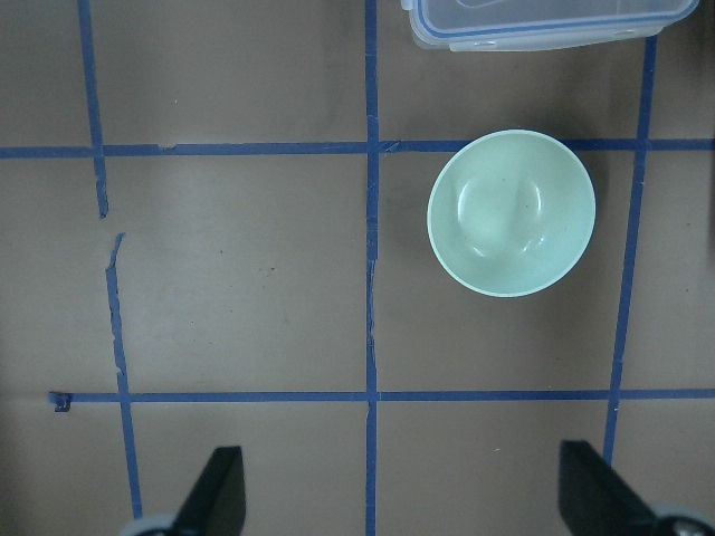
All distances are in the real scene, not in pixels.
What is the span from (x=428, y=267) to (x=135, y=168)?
283 mm

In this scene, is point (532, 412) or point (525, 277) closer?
point (525, 277)

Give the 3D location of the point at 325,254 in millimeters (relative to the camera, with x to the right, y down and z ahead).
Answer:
(-32, -13, 487)

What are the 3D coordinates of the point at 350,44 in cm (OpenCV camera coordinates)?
(-0.8, -19.3, 44.7)

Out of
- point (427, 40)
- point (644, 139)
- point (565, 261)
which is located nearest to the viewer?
point (427, 40)

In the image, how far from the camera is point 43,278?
0.493m

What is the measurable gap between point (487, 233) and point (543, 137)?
10.2 centimetres

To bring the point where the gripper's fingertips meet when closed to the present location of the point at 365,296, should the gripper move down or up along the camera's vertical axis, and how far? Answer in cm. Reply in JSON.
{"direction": "up", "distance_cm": 3.1}

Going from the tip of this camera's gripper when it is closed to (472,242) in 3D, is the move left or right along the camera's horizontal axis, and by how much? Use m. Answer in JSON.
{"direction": "right", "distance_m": 0.091}

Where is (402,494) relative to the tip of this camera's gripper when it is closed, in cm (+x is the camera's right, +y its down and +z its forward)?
(3.3, 17.8, 38.0)

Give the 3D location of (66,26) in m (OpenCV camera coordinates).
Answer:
(-0.253, -0.208, 0.445)

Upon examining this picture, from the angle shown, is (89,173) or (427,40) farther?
(89,173)

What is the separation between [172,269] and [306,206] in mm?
141

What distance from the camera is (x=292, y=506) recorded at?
21.46 inches

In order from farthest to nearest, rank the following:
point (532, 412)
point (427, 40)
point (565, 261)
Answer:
point (532, 412)
point (565, 261)
point (427, 40)

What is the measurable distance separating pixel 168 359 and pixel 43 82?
274 millimetres

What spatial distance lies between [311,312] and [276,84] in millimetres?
210

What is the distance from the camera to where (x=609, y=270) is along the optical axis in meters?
0.488

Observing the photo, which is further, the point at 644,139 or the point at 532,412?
the point at 532,412

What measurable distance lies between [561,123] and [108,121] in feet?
1.317

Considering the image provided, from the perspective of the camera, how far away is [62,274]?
492 millimetres

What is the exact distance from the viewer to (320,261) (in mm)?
488

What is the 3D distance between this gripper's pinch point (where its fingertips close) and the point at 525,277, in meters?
0.322

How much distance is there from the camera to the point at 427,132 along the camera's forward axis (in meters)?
0.462

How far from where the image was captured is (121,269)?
0.491m

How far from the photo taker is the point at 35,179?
0.473m

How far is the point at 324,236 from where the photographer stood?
1.585ft
